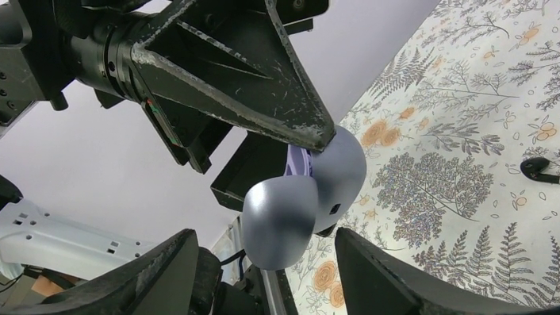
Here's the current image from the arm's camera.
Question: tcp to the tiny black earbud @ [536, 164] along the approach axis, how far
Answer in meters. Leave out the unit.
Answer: 0.104

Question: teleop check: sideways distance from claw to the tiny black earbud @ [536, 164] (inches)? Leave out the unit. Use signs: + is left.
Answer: -8.2

